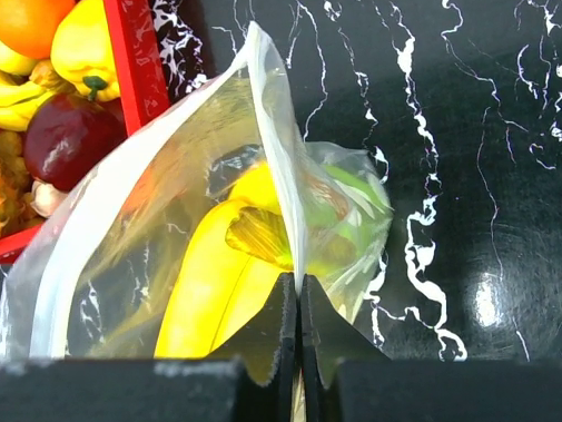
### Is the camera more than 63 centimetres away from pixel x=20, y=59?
No

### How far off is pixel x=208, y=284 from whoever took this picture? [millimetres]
192 millimetres or so.

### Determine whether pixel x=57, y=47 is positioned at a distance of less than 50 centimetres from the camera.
Yes

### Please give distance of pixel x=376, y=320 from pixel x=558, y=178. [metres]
About 0.166 metres.

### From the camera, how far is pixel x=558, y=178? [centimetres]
Looks like 29.4 centimetres.

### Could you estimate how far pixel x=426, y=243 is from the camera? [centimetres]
Roughly 32.6 centimetres from the viewpoint.

